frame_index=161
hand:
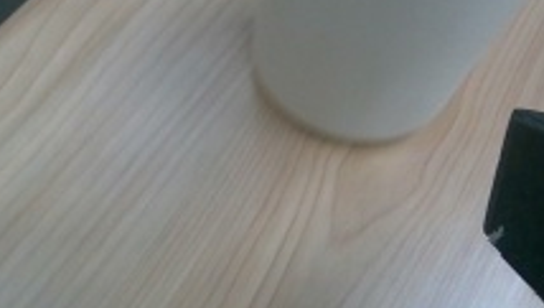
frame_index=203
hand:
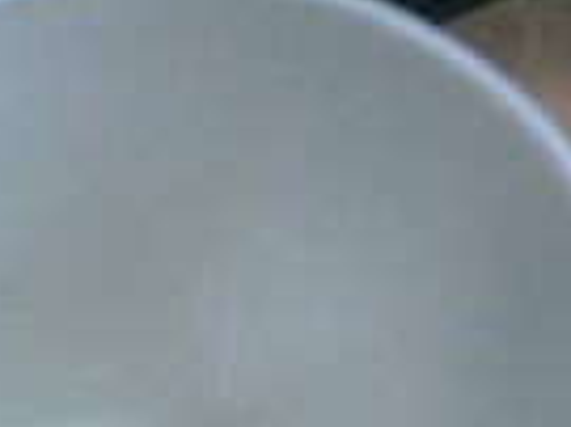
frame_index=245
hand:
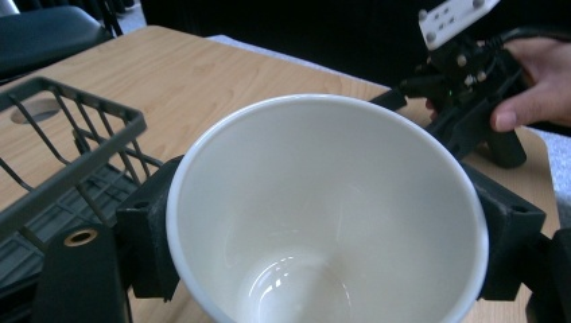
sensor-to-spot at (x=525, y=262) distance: 7 centimeters
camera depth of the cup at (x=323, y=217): 11 centimeters
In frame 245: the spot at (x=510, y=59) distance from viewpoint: 21 centimeters
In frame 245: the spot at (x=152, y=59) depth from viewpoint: 41 centimeters
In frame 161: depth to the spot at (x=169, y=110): 18 centimeters
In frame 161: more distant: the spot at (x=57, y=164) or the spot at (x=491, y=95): The spot at (x=491, y=95)
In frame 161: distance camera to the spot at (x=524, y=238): 9 centimeters
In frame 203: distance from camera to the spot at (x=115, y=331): 14 centimeters
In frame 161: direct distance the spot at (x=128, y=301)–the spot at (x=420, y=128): 11 centimeters
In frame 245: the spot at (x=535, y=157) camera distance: 29 centimeters
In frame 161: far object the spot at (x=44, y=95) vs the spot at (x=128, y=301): The spot at (x=44, y=95)
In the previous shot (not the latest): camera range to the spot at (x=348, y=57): 11 centimeters
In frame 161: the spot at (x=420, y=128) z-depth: 19 centimeters
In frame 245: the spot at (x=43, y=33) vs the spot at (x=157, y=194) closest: The spot at (x=157, y=194)
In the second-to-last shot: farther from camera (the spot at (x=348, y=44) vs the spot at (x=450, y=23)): The spot at (x=450, y=23)
